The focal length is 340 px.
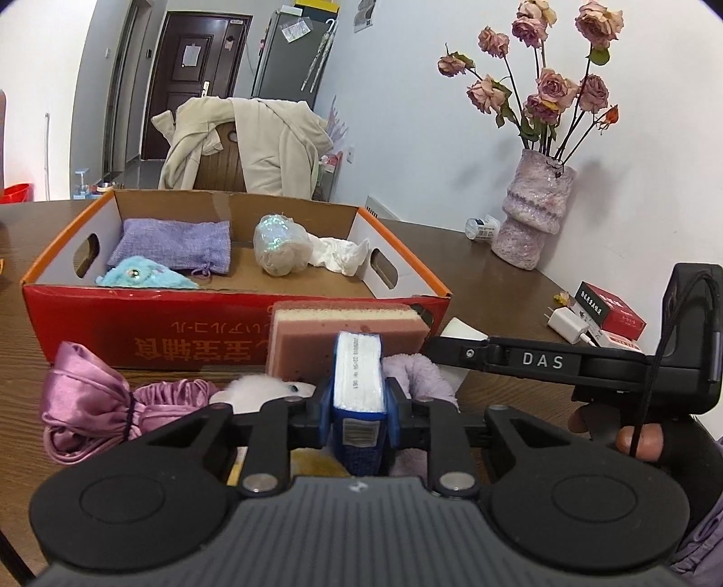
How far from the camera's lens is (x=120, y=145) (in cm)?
281.8

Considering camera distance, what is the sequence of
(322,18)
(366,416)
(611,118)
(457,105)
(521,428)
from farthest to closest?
1. (322,18)
2. (457,105)
3. (611,118)
4. (366,416)
5. (521,428)

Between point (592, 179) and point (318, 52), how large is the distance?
2.674m

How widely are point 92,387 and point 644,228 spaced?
761 mm

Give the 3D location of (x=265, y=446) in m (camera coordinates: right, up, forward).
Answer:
(-0.022, -0.035, 0.073)

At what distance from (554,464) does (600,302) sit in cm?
51.8

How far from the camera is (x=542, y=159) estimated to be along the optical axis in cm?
54.0

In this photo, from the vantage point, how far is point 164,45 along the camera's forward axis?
2804 mm

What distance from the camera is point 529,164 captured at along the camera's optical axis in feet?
1.861

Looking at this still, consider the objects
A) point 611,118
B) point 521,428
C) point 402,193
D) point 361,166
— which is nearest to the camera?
point 521,428

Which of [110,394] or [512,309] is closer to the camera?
[110,394]

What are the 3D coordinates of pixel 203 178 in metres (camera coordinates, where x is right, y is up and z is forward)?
(-0.490, 0.386, 0.927)

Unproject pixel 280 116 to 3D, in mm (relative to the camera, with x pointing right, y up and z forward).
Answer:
(-254, 589, 940)

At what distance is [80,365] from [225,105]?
1030 mm

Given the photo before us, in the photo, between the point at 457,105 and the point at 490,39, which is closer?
the point at 490,39

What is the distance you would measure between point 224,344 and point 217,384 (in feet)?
0.100

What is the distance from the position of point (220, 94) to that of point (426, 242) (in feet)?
14.221

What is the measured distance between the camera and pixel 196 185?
0.929 m

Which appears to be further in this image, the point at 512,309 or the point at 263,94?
the point at 263,94

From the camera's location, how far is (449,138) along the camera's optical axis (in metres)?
0.997

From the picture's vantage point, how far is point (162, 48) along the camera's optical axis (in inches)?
111.20

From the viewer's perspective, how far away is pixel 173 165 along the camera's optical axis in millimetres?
845

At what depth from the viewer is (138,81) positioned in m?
2.689
